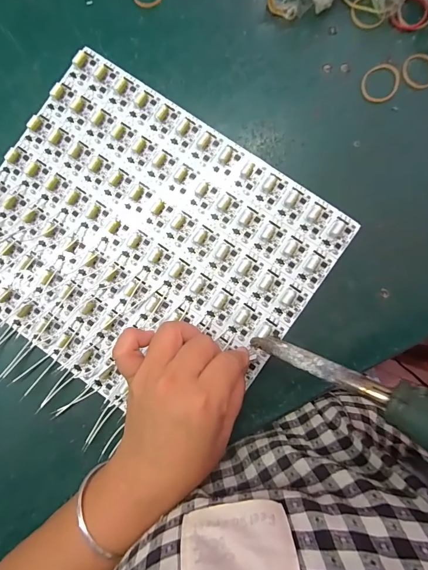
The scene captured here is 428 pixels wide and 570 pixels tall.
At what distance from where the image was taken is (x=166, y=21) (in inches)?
11.41

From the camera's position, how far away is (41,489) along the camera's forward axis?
271 millimetres

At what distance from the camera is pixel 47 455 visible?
10.60 inches

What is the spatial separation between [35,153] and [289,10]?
25.3 centimetres

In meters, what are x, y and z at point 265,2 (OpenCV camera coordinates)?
(0.043, -0.248, 0.291)

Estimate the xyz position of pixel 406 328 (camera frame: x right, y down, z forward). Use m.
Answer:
(0.156, 0.036, 0.286)

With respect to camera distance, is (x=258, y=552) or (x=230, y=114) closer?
(x=258, y=552)

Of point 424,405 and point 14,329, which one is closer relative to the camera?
point 424,405

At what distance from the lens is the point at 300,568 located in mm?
166

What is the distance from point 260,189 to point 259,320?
112 millimetres

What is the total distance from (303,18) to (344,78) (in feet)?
0.211

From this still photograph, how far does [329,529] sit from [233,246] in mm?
198

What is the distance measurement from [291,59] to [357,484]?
0.328 m

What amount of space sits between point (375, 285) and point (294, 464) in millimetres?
159

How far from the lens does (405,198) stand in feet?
0.958

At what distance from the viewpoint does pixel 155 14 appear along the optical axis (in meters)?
0.289

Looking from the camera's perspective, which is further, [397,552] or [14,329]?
[14,329]

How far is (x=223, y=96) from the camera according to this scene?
289 millimetres

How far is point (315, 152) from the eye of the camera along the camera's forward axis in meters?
0.290

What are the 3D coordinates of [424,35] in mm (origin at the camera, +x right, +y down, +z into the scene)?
(177, -213, 296)

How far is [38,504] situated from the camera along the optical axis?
0.892ft
